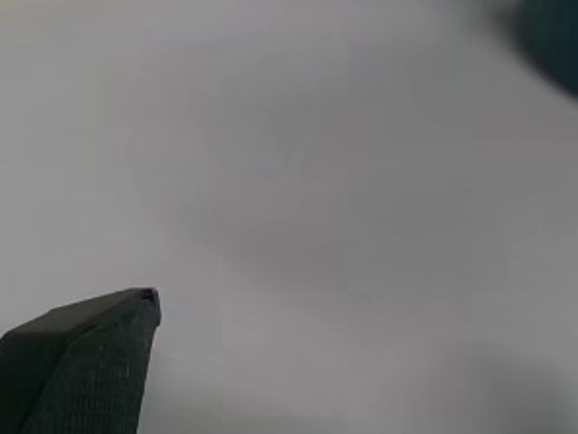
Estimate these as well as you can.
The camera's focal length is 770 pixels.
nearer item, point 522,395 vs point 38,348: point 38,348
point 418,390 distance from lens: 5 inches
viewer distance to point 463,433: 5 inches
distance camera to point 338,421: 5 inches
